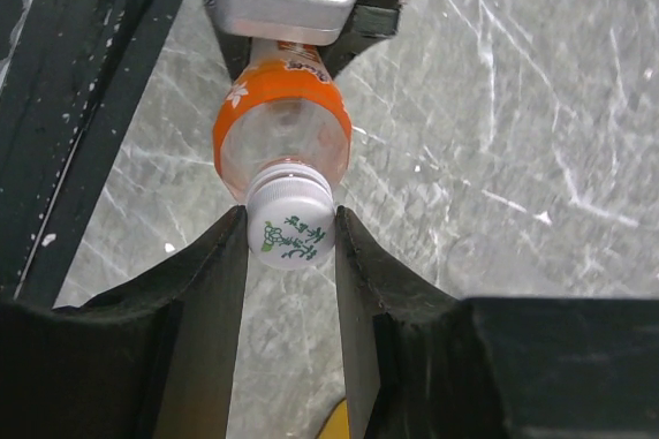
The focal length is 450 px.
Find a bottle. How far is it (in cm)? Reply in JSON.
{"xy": [281, 127], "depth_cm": 17.2}
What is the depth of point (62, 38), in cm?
34.9
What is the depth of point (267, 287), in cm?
44.3
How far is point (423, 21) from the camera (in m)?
0.397
